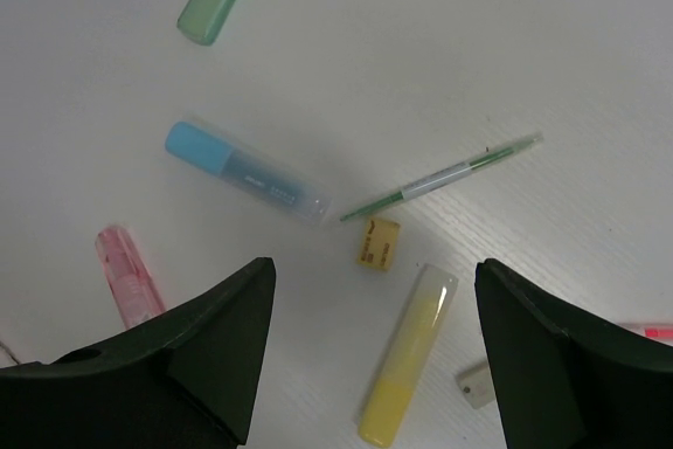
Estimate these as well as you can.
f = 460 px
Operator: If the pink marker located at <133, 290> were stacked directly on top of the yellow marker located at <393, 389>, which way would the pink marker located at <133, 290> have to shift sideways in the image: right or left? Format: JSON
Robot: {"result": "right"}
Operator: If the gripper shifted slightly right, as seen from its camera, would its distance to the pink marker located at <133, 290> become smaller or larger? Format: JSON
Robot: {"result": "larger"}
